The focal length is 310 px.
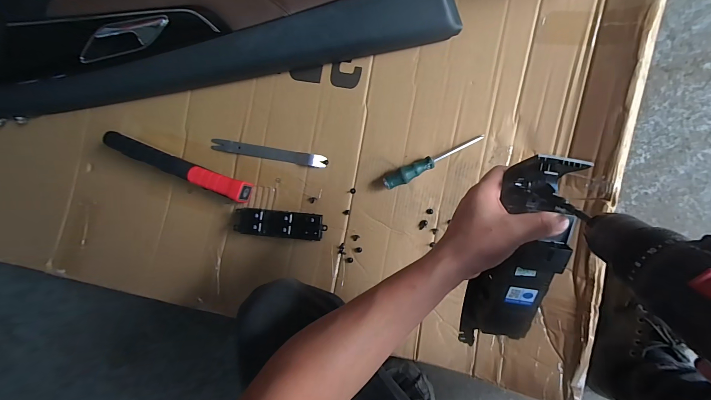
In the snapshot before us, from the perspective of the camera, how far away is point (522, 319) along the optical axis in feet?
1.096

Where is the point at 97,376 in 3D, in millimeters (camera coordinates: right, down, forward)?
(-633, 435, 763)

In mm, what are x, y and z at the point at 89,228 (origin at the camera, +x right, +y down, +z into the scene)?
(-580, 62, 677)

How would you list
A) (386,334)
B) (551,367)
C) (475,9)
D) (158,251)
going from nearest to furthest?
1. (386,334)
2. (551,367)
3. (475,9)
4. (158,251)

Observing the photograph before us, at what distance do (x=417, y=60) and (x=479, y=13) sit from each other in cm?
12.7

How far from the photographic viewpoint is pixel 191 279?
69.8 cm

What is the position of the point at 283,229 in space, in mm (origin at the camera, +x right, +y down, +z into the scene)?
(-129, 52, 555)

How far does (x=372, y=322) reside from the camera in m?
0.289

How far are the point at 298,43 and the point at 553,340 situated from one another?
2.189ft

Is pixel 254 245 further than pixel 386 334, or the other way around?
pixel 254 245

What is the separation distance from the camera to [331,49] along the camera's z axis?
0.565 metres

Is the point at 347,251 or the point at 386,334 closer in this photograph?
the point at 386,334

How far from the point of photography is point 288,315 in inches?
14.44

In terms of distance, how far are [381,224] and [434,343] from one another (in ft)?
0.740

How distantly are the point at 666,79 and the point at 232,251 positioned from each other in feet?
2.725

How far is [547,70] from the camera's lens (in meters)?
0.532

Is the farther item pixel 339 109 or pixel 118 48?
pixel 118 48

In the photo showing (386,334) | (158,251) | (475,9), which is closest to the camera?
(386,334)

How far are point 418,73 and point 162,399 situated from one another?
88.9cm

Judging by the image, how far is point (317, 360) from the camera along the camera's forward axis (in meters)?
0.281

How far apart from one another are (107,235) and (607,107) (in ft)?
3.405

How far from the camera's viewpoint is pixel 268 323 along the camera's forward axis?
0.354 m

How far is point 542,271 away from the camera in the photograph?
0.312 metres
